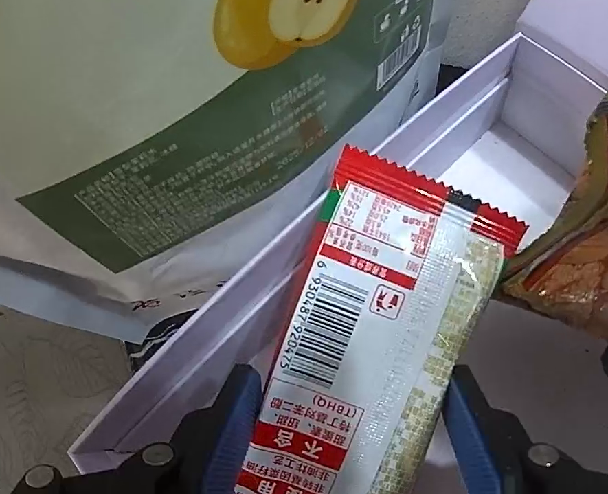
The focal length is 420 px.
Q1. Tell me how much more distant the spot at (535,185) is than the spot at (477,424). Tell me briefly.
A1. Around 9.0 centimeters deeper.

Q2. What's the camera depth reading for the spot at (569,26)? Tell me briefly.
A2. It's roughly 12.4 centimeters from the lens.

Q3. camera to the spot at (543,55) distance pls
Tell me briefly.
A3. Roughly 13.6 centimeters from the viewpoint.

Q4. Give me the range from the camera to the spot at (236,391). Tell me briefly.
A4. 10.0 centimeters, roughly.

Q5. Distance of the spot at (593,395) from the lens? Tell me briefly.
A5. Around 14.1 centimeters.

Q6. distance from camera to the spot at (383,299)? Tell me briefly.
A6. Around 11.1 centimeters.

